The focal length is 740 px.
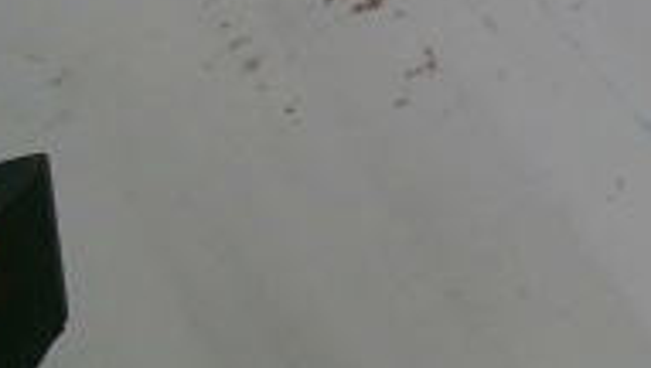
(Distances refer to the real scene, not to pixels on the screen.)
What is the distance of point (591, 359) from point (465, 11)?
0.14 metres

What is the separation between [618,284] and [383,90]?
10.8 centimetres

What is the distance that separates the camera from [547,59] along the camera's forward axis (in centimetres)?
28.4

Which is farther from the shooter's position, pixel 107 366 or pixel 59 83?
pixel 59 83

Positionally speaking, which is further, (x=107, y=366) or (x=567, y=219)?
(x=567, y=219)

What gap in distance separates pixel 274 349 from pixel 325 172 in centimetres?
6.2

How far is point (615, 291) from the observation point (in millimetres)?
256

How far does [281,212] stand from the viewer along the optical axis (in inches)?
10.01

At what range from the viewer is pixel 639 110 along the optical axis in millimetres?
280

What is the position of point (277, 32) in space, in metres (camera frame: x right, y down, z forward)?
(-0.018, -0.057, 0.277)

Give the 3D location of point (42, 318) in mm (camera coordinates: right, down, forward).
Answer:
(-34, 16, 91)

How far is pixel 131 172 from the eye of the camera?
0.834 ft

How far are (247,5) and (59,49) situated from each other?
0.07 metres

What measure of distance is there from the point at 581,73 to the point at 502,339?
0.357ft

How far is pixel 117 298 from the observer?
24.0 cm

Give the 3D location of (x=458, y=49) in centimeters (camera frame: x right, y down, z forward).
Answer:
(5.1, -5.2, 28.1)

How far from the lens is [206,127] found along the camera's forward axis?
0.26 m

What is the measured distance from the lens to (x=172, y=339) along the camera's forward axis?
0.24 meters

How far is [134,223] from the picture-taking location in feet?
0.82

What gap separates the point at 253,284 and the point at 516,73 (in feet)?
0.42
